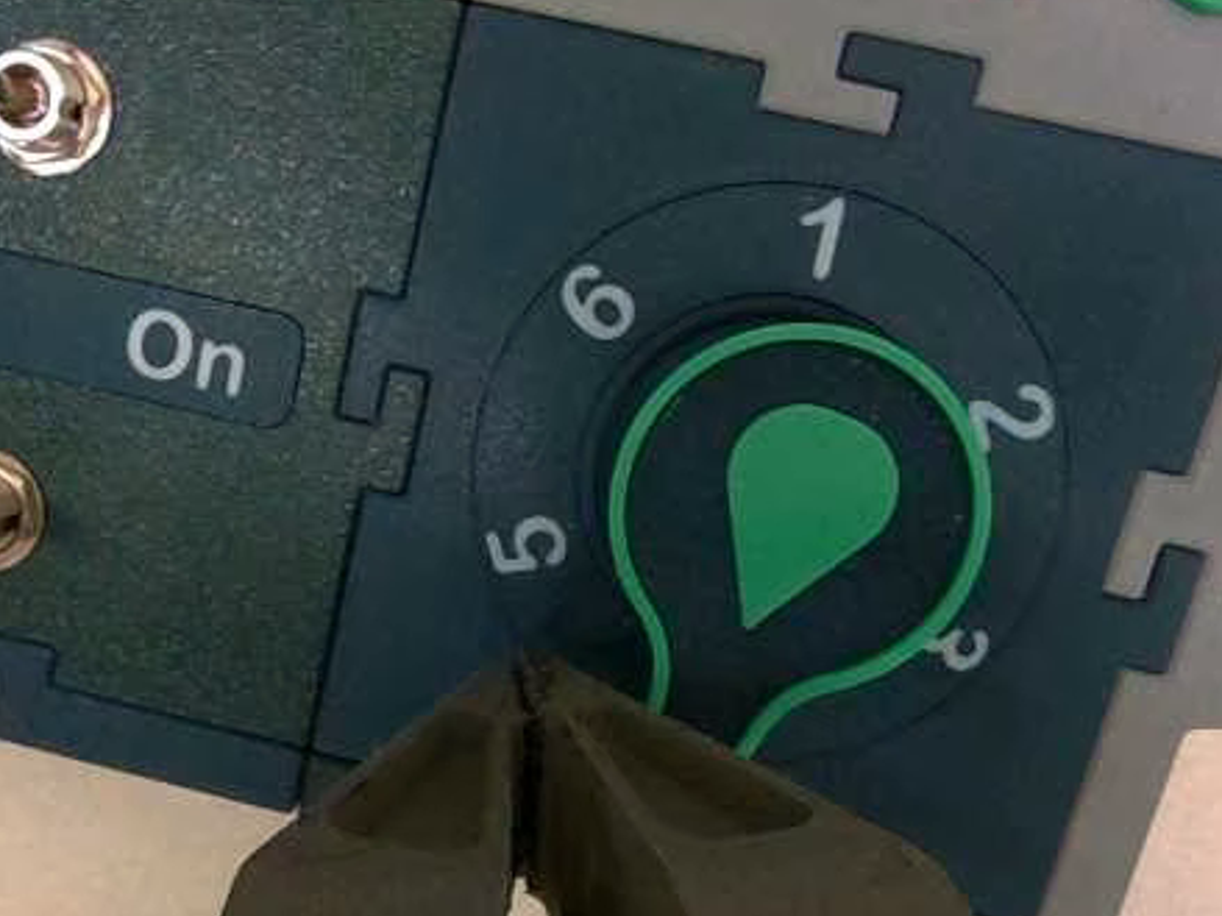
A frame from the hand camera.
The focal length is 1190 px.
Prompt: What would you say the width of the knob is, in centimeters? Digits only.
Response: 4.1

